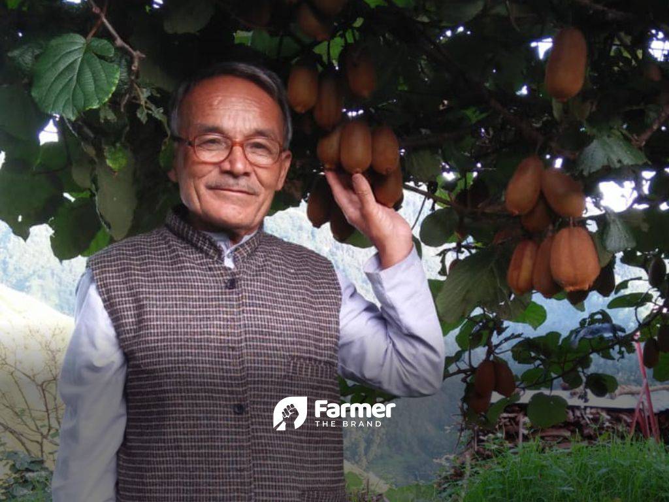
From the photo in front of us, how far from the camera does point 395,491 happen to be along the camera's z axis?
2648 millimetres

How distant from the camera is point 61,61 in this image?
110 centimetres

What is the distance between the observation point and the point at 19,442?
148 inches

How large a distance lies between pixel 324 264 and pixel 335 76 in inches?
8.9

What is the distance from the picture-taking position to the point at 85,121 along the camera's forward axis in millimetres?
1231

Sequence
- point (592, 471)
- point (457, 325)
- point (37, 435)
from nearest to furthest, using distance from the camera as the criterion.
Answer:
point (457, 325)
point (592, 471)
point (37, 435)

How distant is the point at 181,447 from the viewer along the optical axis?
1072 millimetres

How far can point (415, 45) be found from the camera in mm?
1311

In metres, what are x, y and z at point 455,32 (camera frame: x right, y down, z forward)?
(0.18, -0.33, 1.54)

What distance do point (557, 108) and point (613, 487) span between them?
2115 mm

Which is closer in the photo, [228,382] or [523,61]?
[228,382]

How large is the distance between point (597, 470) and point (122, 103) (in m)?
2.29

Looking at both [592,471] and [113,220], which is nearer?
[113,220]

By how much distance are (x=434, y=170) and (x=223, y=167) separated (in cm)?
36

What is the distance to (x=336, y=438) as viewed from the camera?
1157mm

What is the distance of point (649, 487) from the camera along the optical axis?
2965 millimetres

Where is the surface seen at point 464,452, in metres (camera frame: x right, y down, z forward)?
(0.42, 0.66, 3.31)

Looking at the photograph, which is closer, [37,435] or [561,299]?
[561,299]

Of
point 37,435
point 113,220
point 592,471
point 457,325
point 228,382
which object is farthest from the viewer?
point 37,435

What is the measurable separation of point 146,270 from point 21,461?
8.16ft

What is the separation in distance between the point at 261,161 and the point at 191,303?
18 centimetres

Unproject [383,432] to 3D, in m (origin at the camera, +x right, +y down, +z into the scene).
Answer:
(0.17, 0.62, 3.45)

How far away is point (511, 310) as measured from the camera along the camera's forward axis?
1500 millimetres
